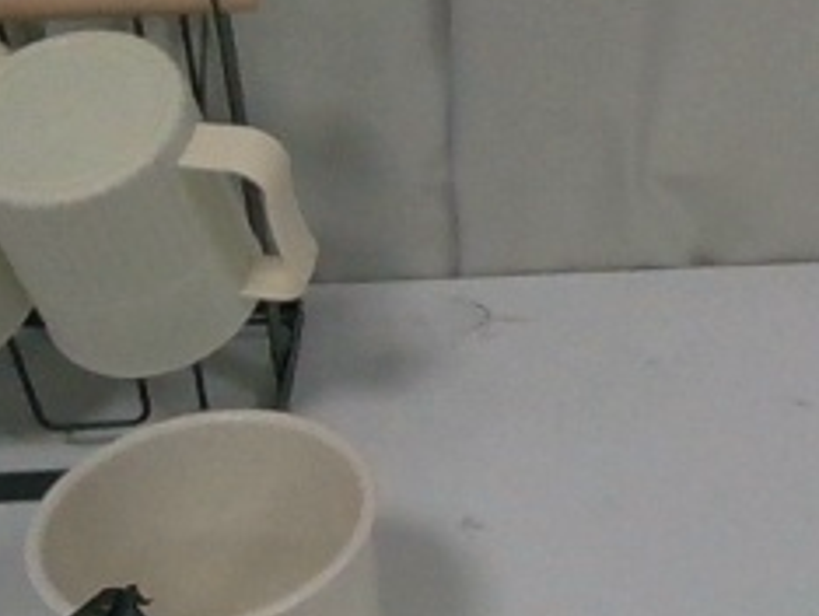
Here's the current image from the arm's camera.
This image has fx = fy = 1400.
Give me the direct distance from the cup at pixel (x=232, y=512) to the small white mug at pixel (x=99, y=180).

109 millimetres

Let me know whether the small white mug at pixel (x=99, y=180) exceeds 60 millimetres in width.

yes

Depth reading at the small white mug at pixel (x=99, y=180)?

415 millimetres

